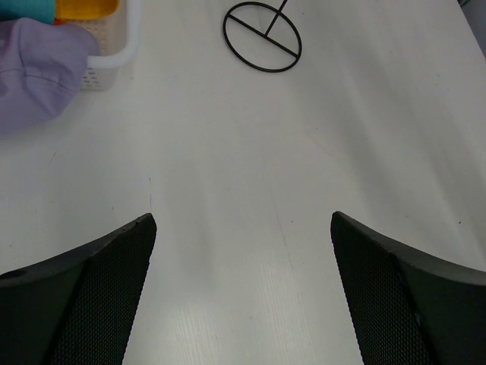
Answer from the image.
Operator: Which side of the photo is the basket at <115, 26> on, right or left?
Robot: Left
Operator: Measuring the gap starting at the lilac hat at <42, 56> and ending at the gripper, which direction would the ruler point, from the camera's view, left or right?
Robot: Right
